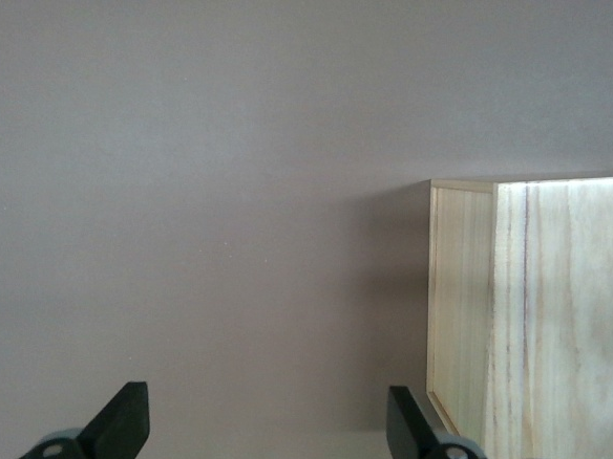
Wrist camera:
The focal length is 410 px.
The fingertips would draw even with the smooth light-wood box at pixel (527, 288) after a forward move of 24.3 centimetres.
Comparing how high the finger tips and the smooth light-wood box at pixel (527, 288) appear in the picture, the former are lower.
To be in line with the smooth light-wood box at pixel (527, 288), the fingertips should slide 24.4 centimetres to the right.
